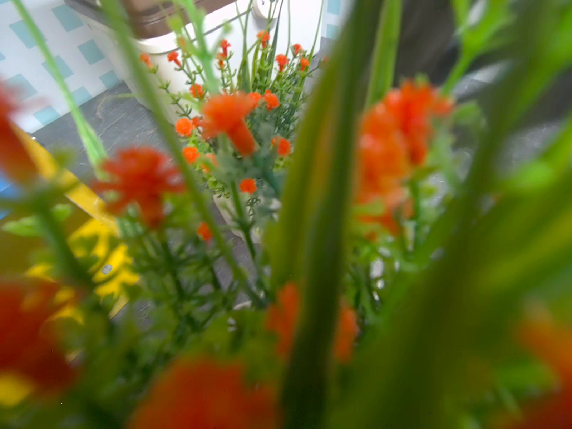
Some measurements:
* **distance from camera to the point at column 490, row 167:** 1.7 inches
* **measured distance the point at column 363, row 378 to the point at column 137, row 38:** 12.9 inches
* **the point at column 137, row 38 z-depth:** 9.8 inches
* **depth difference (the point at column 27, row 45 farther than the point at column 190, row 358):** 13.2 inches
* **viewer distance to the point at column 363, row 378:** 1.9 inches
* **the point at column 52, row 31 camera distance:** 15.6 inches
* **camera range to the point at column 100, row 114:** 15.9 inches
